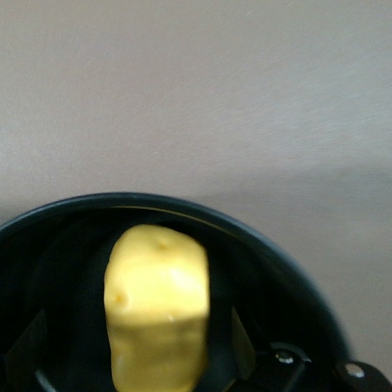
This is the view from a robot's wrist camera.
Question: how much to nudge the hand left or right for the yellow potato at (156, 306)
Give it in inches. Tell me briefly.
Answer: Close to 0.4 in to the right.

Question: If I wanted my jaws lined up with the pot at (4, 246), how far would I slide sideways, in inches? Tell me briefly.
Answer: About 2.7 in to the left.

